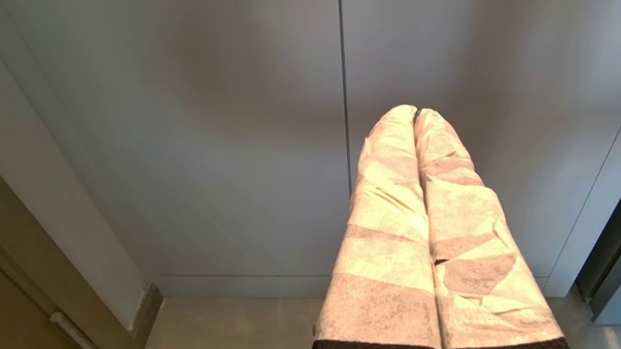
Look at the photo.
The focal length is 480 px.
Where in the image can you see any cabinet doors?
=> x=193, y=63
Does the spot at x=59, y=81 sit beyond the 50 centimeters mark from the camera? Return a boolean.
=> true
